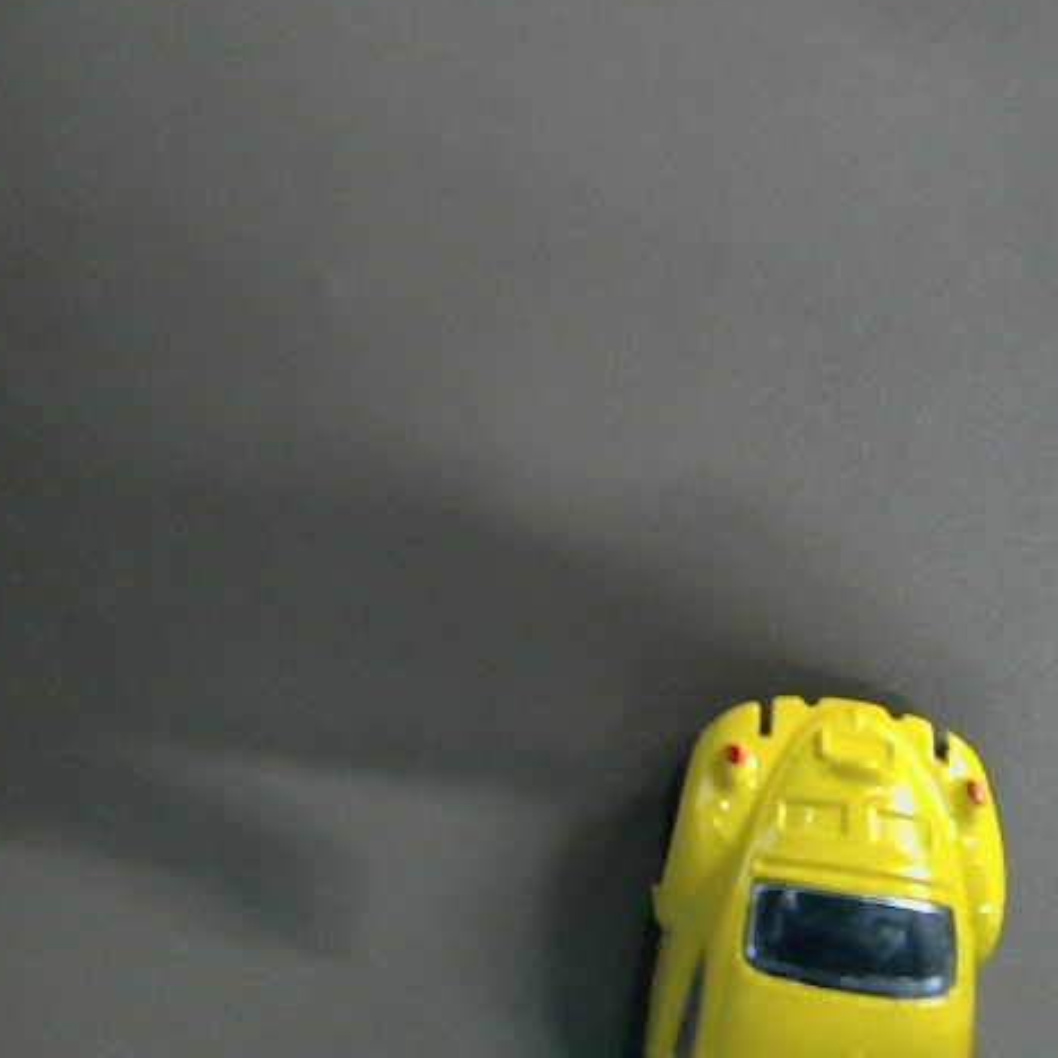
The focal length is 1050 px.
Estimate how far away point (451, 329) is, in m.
0.146
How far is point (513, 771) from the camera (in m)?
0.162
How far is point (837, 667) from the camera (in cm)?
15.6
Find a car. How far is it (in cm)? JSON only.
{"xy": [832, 886], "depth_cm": 13.2}
